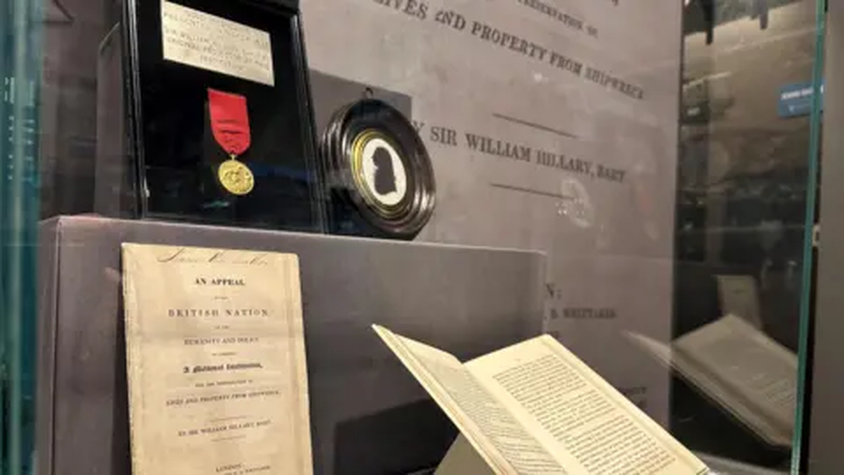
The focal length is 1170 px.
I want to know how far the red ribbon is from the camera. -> 957 millimetres
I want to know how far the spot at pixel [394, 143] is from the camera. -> 1086 millimetres
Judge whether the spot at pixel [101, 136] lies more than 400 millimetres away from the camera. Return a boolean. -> true
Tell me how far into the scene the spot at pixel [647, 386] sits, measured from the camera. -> 1407 millimetres
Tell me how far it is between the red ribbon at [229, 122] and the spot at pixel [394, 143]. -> 185 millimetres
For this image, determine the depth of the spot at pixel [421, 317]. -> 1008 millimetres
